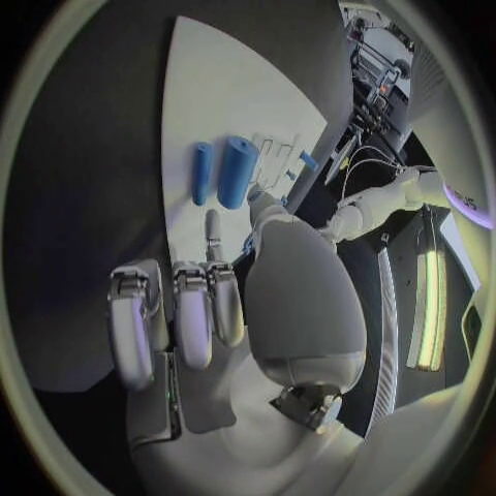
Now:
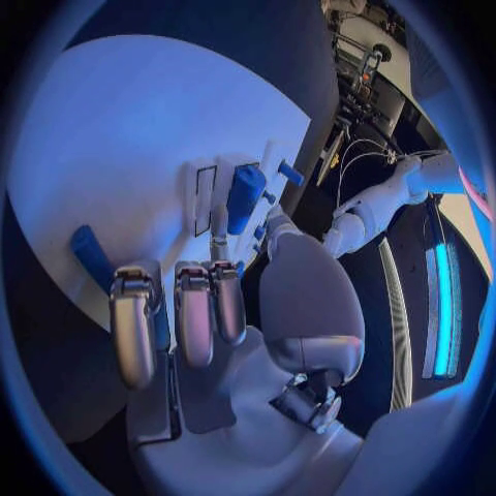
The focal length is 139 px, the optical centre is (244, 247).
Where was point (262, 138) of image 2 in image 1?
[294, 131]
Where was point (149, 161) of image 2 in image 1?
[241, 123]
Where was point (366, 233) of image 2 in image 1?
[363, 224]
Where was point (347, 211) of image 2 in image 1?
[350, 203]
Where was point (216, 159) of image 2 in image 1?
[270, 136]
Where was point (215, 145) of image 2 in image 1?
[270, 127]
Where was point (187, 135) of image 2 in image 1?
[261, 117]
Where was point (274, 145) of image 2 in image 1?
[300, 137]
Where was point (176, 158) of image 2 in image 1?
[252, 128]
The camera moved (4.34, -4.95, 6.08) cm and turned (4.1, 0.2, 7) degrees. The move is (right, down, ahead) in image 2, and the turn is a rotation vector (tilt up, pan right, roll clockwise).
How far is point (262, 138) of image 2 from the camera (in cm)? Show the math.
Same point in image 1: (294, 131)
Lens distortion: too large to triangulate
Depth by eye ≈ 14.4 cm
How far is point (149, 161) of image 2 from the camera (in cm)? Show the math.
Same point in image 1: (241, 123)
Lens distortion: too large to triangulate
Depth by eye ≈ 6.7 cm
